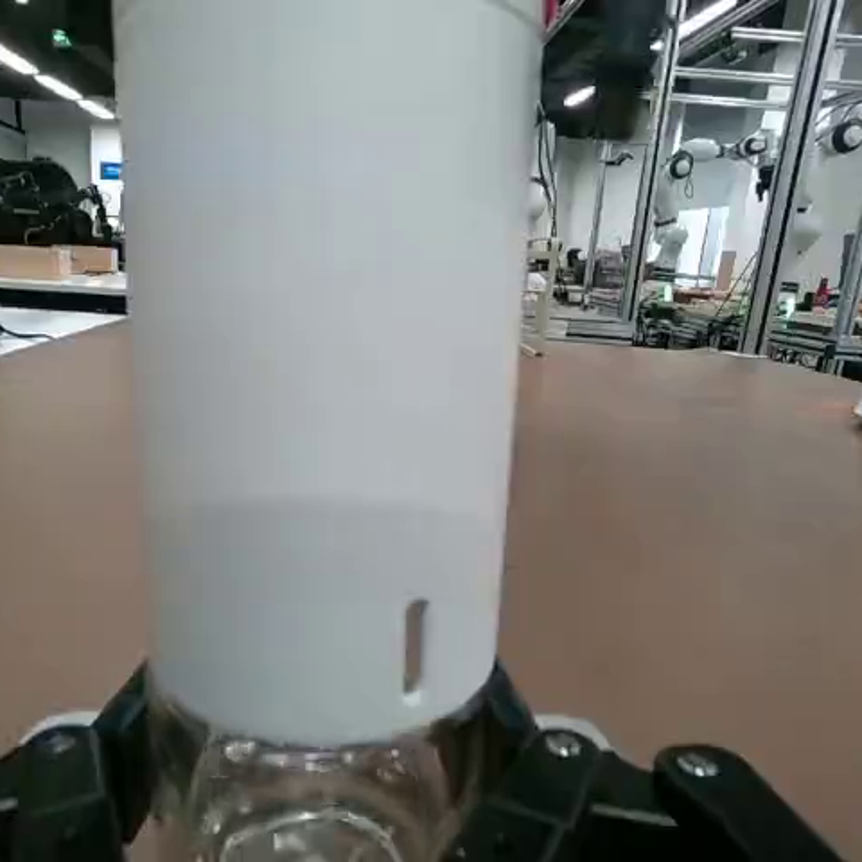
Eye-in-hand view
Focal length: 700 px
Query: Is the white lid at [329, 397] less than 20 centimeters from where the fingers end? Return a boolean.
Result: true
